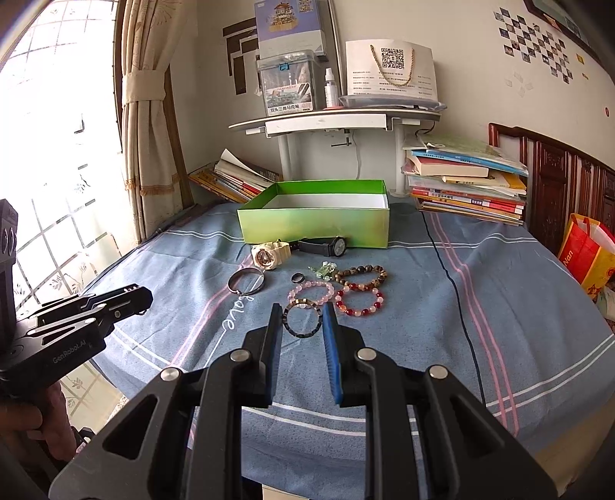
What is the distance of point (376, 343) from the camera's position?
0.753ft

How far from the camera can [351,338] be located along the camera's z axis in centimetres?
8.9

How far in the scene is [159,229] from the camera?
587mm

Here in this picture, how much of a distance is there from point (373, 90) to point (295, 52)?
21.8 cm

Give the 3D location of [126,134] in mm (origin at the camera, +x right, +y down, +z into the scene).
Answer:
(-448, -291, 418)

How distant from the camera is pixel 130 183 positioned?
1.537ft

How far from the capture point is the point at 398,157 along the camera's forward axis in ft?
1.937

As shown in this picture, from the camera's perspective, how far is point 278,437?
0.152 meters

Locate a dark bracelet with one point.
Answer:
[303,318]

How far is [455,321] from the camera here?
23.0cm

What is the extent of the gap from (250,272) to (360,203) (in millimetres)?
310

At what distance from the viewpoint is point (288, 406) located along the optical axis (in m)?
0.178

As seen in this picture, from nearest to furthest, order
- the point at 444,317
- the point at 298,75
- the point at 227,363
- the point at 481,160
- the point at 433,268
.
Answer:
the point at 227,363 < the point at 444,317 < the point at 433,268 < the point at 481,160 < the point at 298,75

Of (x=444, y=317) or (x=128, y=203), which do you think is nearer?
(x=444, y=317)

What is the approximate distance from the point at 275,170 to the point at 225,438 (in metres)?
0.803

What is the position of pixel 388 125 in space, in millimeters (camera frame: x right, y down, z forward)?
(161, -236, 388)

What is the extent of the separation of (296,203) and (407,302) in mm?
385

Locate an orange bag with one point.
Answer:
[586,254]

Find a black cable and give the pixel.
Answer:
(456, 296)

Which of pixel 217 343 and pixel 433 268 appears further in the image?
pixel 433 268
